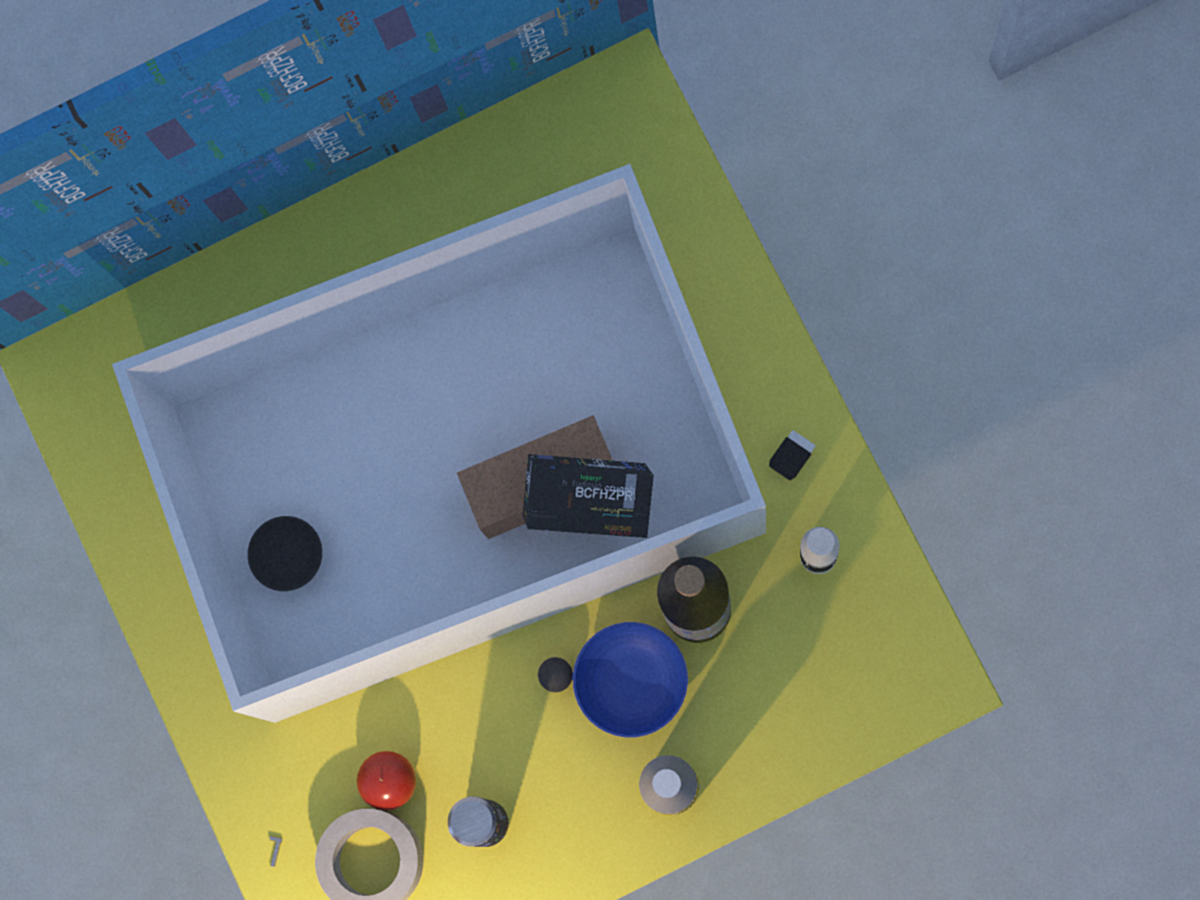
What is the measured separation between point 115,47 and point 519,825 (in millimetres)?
1612

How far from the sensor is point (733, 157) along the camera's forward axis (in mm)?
3695

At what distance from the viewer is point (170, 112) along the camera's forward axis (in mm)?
2469

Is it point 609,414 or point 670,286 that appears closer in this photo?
point 670,286

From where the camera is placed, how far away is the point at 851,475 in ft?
9.170

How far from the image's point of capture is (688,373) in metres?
2.824

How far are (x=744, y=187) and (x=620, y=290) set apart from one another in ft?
2.910

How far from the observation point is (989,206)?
3.655 m

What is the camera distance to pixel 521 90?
9.499 ft

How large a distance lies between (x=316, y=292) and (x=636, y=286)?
15.83 inches

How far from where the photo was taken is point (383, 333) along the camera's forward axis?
2857mm

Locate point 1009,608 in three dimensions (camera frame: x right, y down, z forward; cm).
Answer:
(59.4, 23.0, 355.5)

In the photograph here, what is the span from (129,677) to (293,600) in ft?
2.953

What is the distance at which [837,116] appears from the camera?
3.694 m

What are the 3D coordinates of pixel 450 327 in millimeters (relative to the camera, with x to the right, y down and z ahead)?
(-174, -143, 2853)

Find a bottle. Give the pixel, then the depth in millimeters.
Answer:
[819,550], 2659 millimeters

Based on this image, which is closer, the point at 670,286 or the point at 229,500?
the point at 670,286

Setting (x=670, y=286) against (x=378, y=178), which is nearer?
(x=670, y=286)
